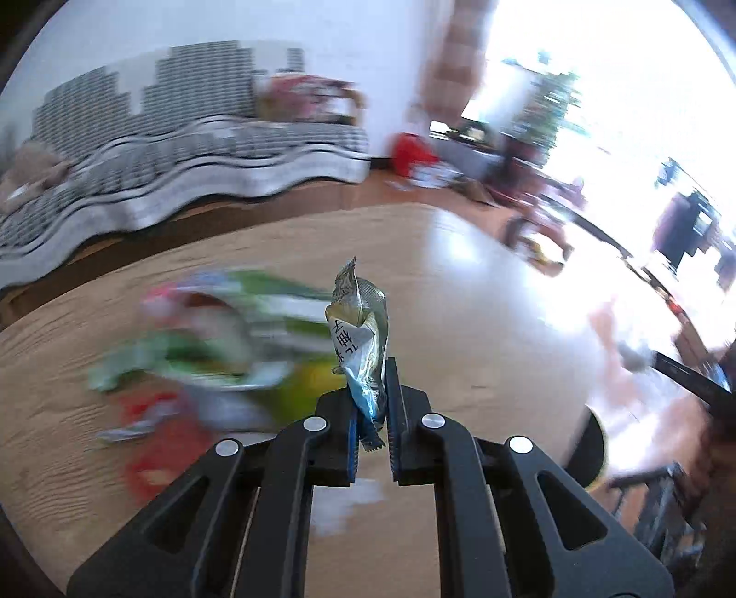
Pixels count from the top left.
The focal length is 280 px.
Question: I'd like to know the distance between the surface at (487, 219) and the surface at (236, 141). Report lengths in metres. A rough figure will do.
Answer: 1.64 metres

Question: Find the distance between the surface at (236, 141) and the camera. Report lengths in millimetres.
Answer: 741 millimetres

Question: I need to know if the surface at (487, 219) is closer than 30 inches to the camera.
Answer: no

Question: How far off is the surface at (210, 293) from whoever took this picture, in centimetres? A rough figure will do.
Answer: 17 centimetres

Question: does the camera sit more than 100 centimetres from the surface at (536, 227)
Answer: yes

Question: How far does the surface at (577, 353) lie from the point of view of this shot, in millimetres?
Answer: 354 millimetres

